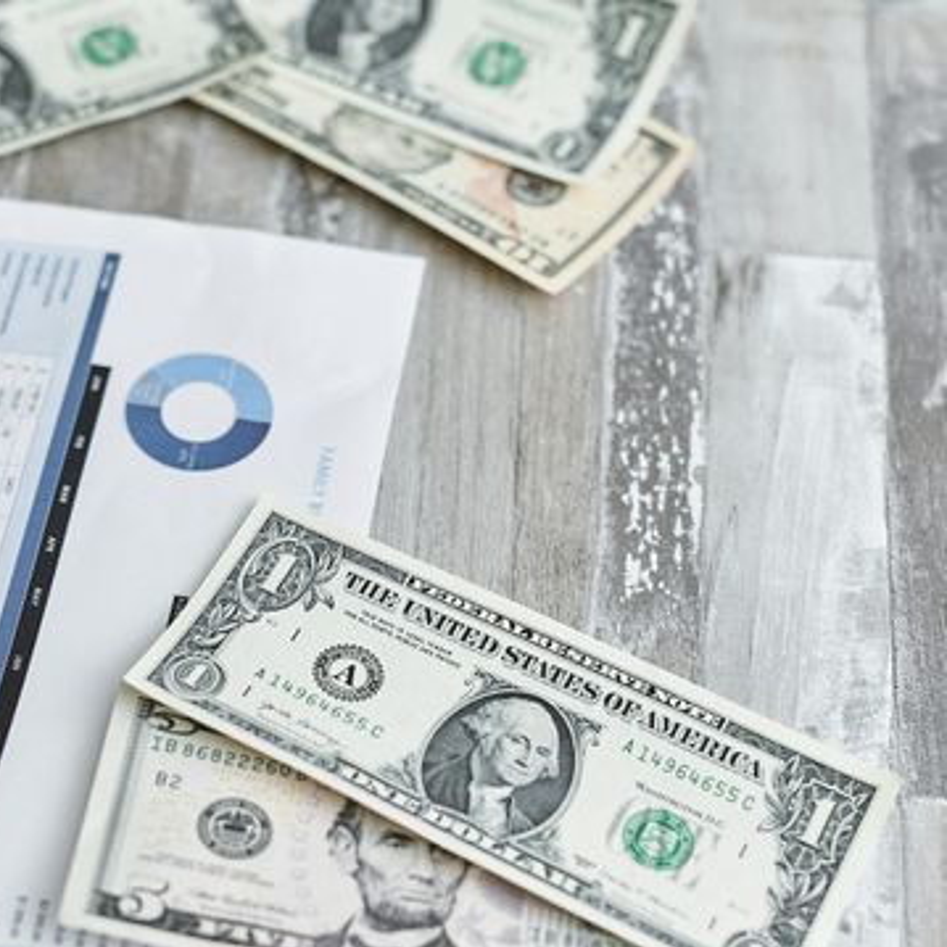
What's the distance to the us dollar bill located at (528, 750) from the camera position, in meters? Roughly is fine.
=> Approximately 0.59 meters.
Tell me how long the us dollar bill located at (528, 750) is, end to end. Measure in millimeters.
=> Maybe 150 millimeters.
